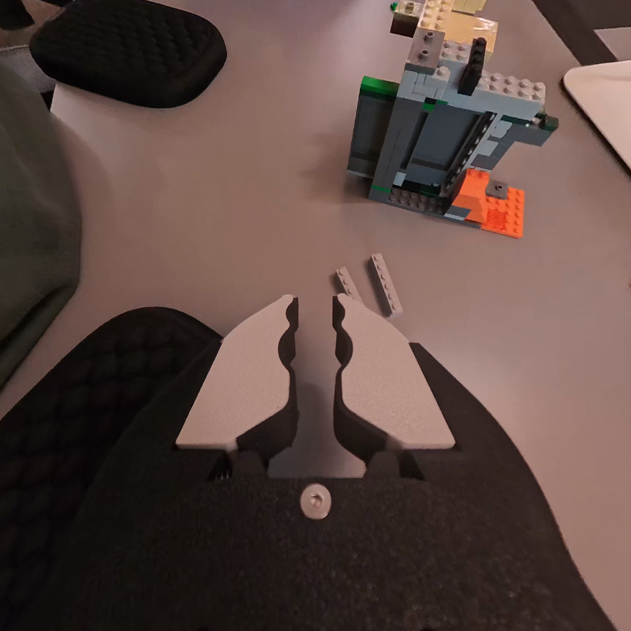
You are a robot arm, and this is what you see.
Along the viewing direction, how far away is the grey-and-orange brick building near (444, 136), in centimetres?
about 19.1 cm
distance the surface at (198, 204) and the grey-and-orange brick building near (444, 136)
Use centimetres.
about 19.7 cm
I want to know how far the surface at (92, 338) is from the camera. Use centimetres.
about 16.5 cm
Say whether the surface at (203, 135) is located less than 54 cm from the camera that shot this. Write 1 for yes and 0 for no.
1
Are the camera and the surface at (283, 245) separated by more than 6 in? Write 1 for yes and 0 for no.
1
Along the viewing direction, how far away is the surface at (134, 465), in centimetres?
about 5.9 cm
